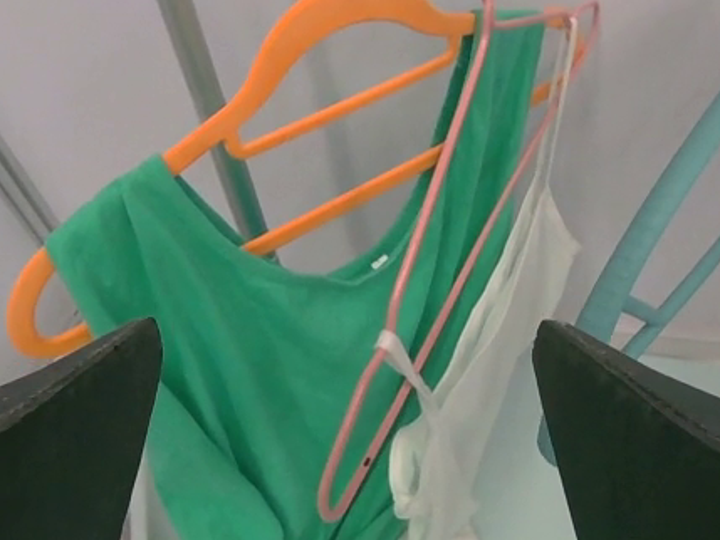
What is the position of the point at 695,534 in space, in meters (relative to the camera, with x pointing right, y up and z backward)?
(0.042, -0.033, -0.082)

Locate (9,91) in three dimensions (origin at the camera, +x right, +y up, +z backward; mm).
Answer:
(-395, 201, -725)

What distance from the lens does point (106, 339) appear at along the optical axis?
12.9 cm

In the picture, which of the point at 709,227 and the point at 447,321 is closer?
the point at 447,321

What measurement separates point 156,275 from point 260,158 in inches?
14.97

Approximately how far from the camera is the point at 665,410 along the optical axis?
0.092 m

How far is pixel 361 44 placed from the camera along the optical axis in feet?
1.818

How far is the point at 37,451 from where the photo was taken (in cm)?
9.2

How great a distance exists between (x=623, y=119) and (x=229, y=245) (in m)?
0.359

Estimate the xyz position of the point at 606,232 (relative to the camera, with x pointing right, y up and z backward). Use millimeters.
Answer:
(234, 36, -623)

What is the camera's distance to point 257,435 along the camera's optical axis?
0.424m

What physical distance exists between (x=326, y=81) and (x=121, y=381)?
50.5 centimetres

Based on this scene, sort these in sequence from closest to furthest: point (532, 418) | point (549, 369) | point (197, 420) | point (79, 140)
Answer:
point (549, 369) → point (197, 420) → point (532, 418) → point (79, 140)

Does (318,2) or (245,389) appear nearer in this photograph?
(318,2)

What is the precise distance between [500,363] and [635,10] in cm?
27.2

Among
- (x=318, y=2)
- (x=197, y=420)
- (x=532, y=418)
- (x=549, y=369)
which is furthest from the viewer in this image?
(x=532, y=418)

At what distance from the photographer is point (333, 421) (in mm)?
478

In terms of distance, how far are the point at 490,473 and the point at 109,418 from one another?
56.2 centimetres

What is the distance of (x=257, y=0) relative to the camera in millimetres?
551

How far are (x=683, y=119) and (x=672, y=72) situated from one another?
0.145 feet

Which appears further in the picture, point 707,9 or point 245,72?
point 245,72

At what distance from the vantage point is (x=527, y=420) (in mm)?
661

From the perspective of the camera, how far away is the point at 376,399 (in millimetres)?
476
